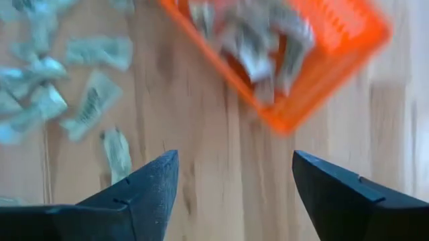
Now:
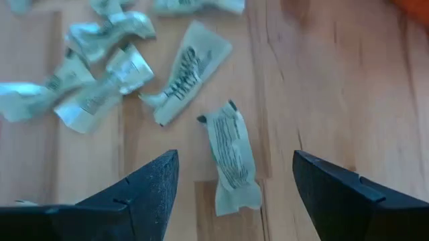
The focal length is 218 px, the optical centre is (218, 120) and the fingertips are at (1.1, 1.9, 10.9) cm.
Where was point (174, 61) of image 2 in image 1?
[82, 97]
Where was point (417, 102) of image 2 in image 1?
[229, 129]
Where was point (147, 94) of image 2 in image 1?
[63, 118]
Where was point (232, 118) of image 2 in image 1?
[118, 138]
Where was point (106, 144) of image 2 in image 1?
[34, 153]
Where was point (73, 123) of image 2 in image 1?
[7, 139]
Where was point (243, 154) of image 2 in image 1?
[125, 159]
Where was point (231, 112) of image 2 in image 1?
[117, 134]
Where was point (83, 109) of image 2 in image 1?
[14, 129]
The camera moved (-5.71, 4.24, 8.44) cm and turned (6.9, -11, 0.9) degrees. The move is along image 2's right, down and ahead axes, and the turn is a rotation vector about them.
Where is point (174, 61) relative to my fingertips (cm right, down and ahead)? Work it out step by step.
Match in image 1: (82, 97)
Lens distortion: small
With the camera's turn undone = (82, 97) rotated by (-6.9, 11, -0.9) degrees = (135, 126)
Parallax in y = 126 - 61 = 65 px
Pixels from centre = 126 - 120 = 6 px
Depth = (focal length * move down - pixels from centre * move ahead) / parallax = (218 * 4.24 - 6 * 8.44) / 65 = (924.32 - 50.64) / 65 = 873.68 / 65 = 13.4 cm
Right of the camera = (x - centre x) * depth / focal length = (174 - 218) * 13.4 / 218 = -2.7 cm
Down from the camera = (y - centre y) * depth / focal length = (61 - 120) * 13.4 / 218 = -3.6 cm
From the fingertips = (right, down, depth) - fingertips = (-2.7, -3.6, 13.4) - (1.1, 1.9, 10.9) = (-3.8, -5.5, 2.5) cm
Would closing now pinch that exact spot? no
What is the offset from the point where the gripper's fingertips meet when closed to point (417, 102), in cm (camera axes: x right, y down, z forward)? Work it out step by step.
Match in image 1: (229, 129)
Lens distortion: small
With the camera's turn undone = (229, 129) rotated by (-6.9, 11, -0.9) degrees = (273, 156)
Parallax in x = 273 - 417 = -144 px
Pixels from centre = 273 - 218 = 55 px
Depth = (focal length * move right - pixels from centre * move ahead) / parallax = (218 * (-5.71) - 55 * 8.44) / (-144) = (-1244.78 - 464.2) / (-144) = -1708.98 / (-144) = 11.9 cm
Right of the camera = (x - centre x) * depth / focal length = (417 - 218) * 11.9 / 218 = 10.9 cm
Down from the camera = (y - centre y) * depth / focal length = (102 - 120) * 11.9 / 218 = -1.0 cm
From the fingertips = (right, down, depth) - fingertips = (10.9, -1.0, 11.9) - (1.1, 1.9, 10.9) = (9.8, -2.9, 1.0) cm
Would closing now pinch that exact spot? no
